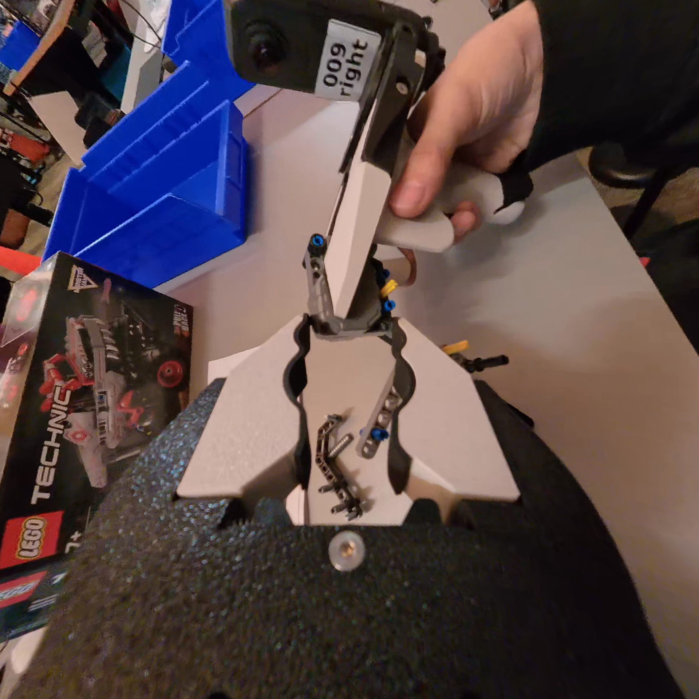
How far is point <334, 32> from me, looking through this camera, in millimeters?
157 millimeters

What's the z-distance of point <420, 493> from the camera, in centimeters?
7.0 centimeters

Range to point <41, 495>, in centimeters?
22.1 centimeters

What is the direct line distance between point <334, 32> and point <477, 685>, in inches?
9.6 inches

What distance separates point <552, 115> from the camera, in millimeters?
166 millimeters

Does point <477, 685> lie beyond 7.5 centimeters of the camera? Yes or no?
no

